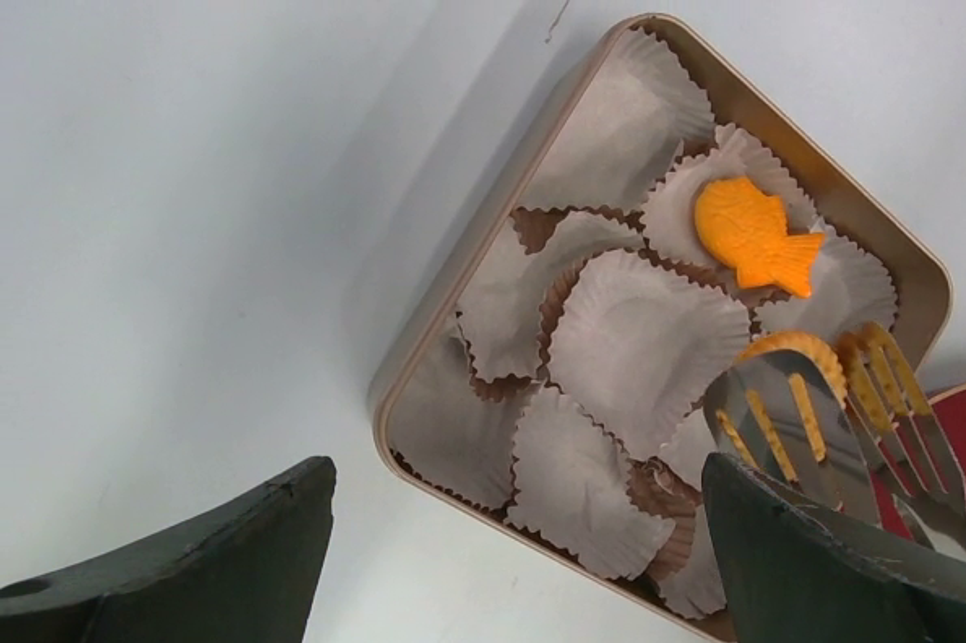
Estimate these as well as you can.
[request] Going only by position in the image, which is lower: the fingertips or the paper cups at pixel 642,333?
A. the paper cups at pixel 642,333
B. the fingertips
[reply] B
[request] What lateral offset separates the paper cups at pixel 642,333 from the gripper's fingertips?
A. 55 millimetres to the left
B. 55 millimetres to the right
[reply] B
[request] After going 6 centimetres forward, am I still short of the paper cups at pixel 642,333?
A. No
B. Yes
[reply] B
